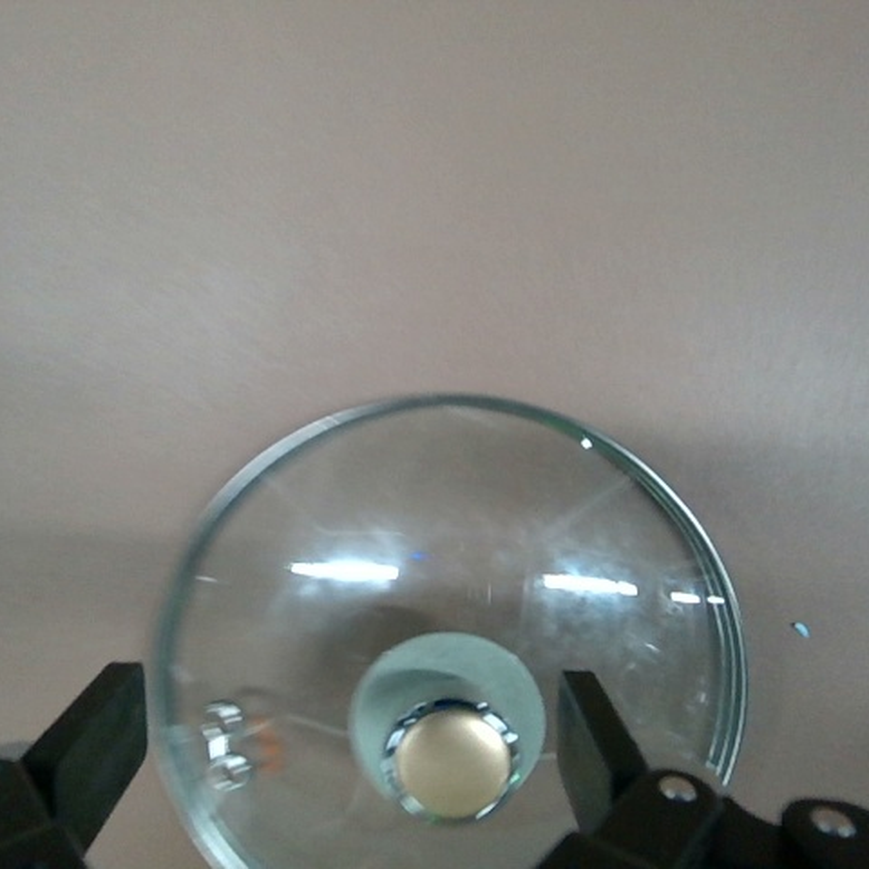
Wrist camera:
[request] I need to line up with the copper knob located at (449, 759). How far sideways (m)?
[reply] 0.028 m to the right
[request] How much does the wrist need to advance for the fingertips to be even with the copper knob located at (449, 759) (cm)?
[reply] 6.2 cm
